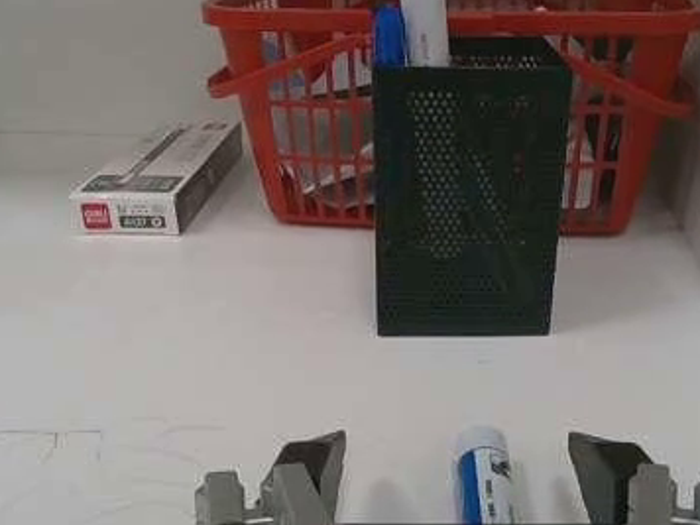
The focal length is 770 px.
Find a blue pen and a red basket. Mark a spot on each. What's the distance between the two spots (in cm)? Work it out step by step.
Blue pen: at (388, 24), depth ≈ 26.1 cm
Red basket: at (293, 30), depth ≈ 35.1 cm
Difference in the image plane ≈ 5.4 cm
Depth difference = 35.1 - 26.1 = 9.0 cm
Straight-line distance = sqrt(difference in the image plane^2 + depth difference^2) = sqrt(5.4^2 + 9.0^2) = 10.5 cm
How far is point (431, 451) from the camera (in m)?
0.26
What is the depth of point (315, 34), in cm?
35.6
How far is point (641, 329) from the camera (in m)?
0.33
